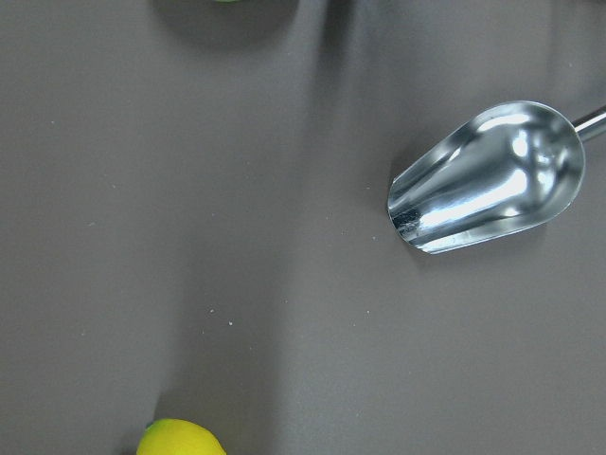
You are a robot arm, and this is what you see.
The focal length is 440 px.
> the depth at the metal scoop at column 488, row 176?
Approximately 34.9 centimetres.
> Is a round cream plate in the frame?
No.
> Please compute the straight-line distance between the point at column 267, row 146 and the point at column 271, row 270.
Approximately 10.7 centimetres.
